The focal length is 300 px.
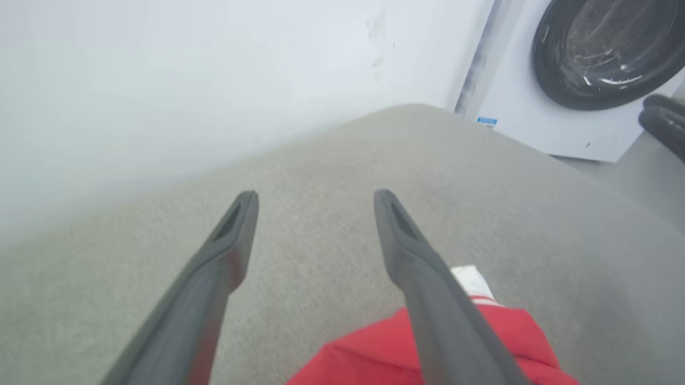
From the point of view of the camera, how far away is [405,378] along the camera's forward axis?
0.207 metres

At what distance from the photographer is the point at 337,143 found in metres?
0.459

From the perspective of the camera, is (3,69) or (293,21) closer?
(3,69)

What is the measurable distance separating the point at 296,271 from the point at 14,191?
0.444m

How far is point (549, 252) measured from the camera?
1.078ft

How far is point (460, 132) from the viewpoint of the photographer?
52.4 cm

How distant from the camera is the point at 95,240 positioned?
27.9 centimetres

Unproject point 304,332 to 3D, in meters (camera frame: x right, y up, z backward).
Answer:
(-0.030, -0.109, -0.230)

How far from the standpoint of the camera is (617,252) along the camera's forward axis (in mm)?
345

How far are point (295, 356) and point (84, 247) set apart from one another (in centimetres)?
23.8

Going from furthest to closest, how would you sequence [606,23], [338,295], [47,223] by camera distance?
[606,23]
[47,223]
[338,295]

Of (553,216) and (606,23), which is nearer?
(553,216)

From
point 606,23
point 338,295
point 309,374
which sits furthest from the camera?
point 606,23

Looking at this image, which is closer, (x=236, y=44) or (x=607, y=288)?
(x=607, y=288)

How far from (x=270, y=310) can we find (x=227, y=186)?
0.180m

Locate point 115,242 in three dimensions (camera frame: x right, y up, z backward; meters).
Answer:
(-0.229, -0.051, -0.279)

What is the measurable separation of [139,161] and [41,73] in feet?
0.582

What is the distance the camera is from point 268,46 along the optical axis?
515mm

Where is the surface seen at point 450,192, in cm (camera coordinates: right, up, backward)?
(13.7, 0.0, -38.0)

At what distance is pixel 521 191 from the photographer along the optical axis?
1.327 ft

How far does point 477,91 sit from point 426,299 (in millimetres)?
1145

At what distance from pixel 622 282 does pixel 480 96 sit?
2.815ft

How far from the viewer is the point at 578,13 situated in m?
0.824
